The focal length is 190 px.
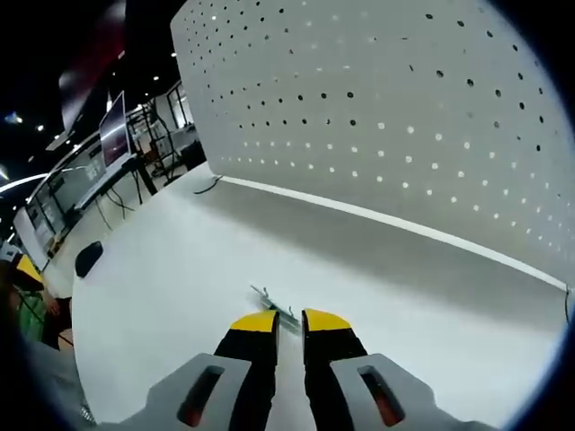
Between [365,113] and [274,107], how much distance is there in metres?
0.100

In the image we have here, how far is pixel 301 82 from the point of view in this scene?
0.143m

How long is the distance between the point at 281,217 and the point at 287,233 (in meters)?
0.030

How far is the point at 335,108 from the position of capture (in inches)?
5.68

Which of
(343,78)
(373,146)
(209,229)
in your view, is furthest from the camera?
(209,229)

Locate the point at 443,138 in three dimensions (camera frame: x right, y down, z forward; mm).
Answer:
(119, -65, 101)

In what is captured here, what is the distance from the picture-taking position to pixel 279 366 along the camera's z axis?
0.100 m

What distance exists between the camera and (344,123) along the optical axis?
14.9 cm

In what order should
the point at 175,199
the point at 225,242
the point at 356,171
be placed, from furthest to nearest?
the point at 175,199, the point at 225,242, the point at 356,171

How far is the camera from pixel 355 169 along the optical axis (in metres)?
0.174

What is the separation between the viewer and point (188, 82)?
0.224 metres

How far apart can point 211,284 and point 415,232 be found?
211 millimetres

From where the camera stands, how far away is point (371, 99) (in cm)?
12.0

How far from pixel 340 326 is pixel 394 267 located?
8.8 centimetres

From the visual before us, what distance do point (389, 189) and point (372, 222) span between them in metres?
0.043

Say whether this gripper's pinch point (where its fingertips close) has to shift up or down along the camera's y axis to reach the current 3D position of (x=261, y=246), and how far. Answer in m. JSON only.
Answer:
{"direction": "up", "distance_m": 0.030}

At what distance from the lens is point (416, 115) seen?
0.345 ft

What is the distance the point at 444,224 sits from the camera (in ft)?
0.457

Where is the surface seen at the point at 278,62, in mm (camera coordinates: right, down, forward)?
(-13, -159, 139)

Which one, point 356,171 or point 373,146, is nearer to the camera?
point 373,146

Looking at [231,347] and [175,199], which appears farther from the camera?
[175,199]

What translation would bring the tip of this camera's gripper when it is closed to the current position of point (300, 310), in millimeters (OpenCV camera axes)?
(-4, 11, 5)

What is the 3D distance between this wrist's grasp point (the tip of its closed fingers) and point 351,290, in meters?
0.038

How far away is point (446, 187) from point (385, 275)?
0.095m

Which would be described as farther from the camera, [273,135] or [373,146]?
[273,135]

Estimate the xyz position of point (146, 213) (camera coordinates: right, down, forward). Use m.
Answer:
(-0.312, -0.019, 0.326)

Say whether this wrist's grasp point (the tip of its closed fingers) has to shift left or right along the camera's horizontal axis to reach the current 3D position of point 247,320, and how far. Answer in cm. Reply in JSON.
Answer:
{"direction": "left", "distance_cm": 3.4}
